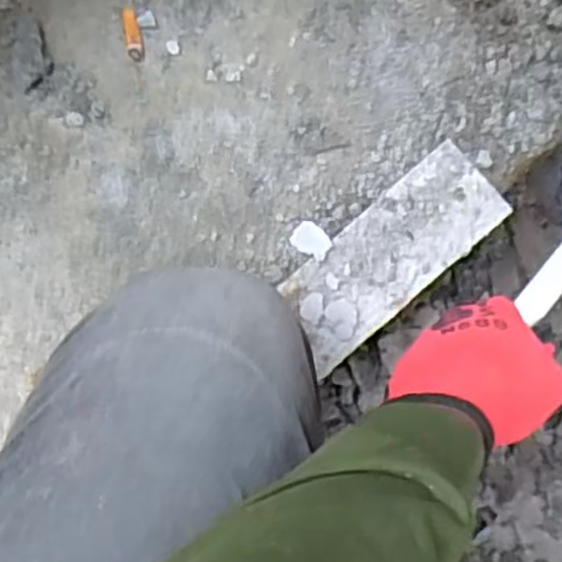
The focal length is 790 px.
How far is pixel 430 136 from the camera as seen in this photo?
51.0 centimetres

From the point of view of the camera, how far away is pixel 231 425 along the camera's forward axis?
34.1 centimetres

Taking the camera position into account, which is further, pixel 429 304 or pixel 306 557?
pixel 429 304

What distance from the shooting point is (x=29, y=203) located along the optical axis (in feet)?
1.703

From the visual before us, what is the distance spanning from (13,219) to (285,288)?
18.6 cm

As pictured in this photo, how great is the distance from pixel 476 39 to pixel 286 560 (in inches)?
15.02

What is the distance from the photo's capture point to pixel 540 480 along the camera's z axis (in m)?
0.605

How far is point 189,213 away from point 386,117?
140 mm

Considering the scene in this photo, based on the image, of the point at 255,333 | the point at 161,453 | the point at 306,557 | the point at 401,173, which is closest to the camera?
the point at 306,557

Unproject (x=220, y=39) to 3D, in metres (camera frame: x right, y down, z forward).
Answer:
(-0.041, -0.161, 0.535)

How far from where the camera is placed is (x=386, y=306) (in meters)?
0.497

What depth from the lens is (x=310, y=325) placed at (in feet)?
1.615

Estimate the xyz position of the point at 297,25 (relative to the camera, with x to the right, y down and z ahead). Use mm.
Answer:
(11, -168, 535)

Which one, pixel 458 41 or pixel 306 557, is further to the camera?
pixel 458 41

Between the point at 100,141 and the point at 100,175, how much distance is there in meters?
0.023

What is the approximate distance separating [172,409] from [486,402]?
0.166m

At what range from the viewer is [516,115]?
0.520 metres

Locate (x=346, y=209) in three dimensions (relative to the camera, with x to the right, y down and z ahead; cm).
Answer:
(4.2, -4.5, 50.3)

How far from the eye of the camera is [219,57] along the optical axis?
53.2 cm

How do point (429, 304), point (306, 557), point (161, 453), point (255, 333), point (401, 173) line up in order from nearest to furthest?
point (306, 557) < point (161, 453) < point (255, 333) < point (401, 173) < point (429, 304)

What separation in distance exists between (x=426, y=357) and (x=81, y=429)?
210 millimetres

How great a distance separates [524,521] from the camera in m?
0.603

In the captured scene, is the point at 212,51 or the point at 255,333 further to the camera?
the point at 212,51
